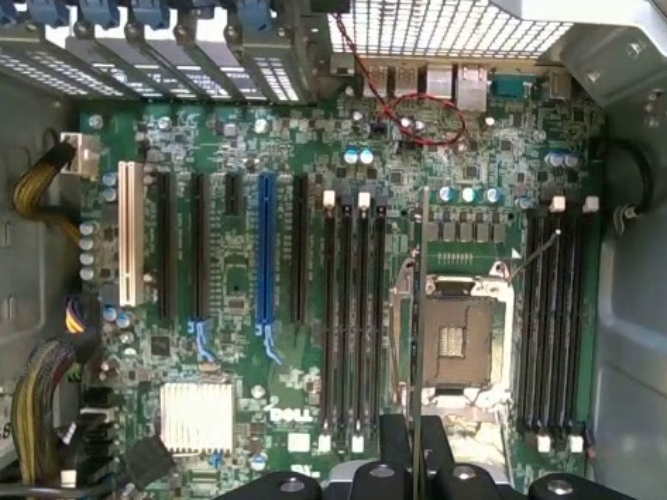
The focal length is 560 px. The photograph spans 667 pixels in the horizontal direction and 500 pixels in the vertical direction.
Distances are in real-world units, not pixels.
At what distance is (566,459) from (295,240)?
0.224m

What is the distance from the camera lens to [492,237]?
1.104 ft

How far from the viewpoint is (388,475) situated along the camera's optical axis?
0.361 ft

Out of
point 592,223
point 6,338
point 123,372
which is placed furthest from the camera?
point 123,372

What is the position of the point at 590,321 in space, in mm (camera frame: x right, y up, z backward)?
(162, -45, -339)

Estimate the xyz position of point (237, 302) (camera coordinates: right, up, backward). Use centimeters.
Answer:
(-6.0, -3.3, -35.0)

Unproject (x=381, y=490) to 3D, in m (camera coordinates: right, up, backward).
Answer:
(0.009, -0.045, -0.101)

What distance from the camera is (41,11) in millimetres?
228

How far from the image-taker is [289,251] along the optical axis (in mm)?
347

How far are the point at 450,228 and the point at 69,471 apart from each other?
0.258 metres

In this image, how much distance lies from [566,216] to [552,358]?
0.090m

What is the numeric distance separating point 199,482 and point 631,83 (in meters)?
0.335

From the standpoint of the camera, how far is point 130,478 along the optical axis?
0.301m

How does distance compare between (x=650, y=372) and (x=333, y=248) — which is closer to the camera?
(x=650, y=372)

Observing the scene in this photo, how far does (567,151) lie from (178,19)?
234mm

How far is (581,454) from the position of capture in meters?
0.341

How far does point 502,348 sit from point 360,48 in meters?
0.197

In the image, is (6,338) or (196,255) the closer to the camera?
(6,338)

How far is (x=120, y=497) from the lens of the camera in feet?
1.158

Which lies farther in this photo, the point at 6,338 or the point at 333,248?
the point at 333,248

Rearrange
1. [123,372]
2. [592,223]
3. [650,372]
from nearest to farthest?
[650,372]
[592,223]
[123,372]

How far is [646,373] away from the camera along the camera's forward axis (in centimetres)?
27.7

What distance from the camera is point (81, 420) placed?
0.340 m
